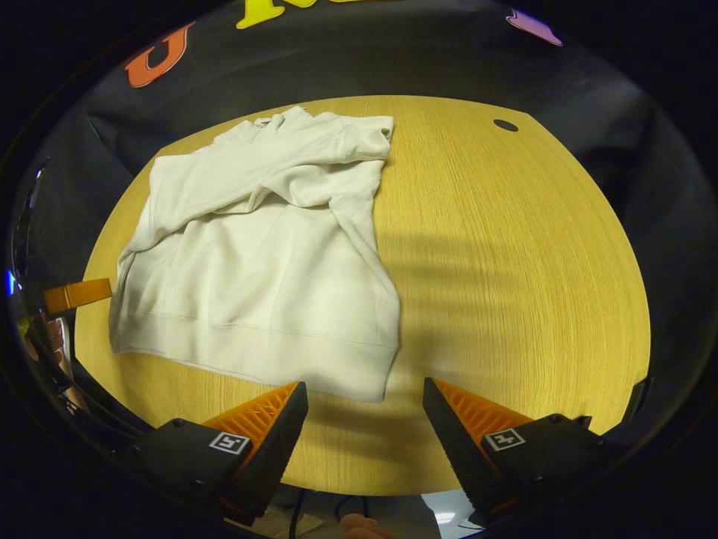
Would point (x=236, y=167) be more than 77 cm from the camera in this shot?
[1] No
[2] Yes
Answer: [1]
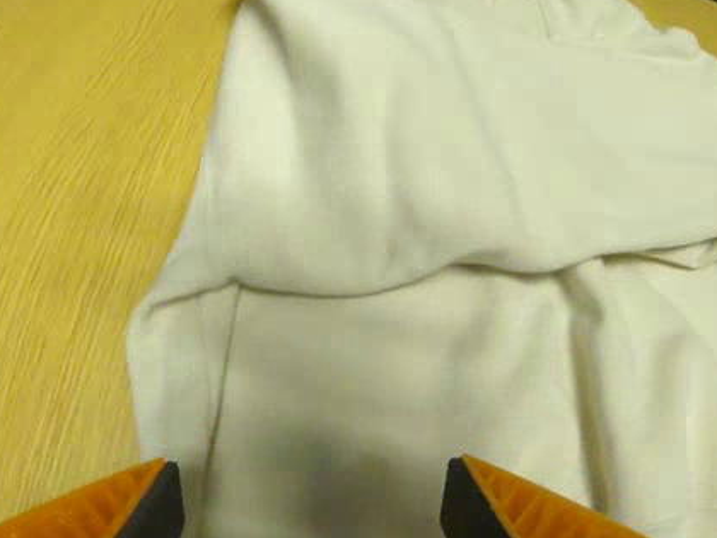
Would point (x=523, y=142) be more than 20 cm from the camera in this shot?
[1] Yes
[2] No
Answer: [1]
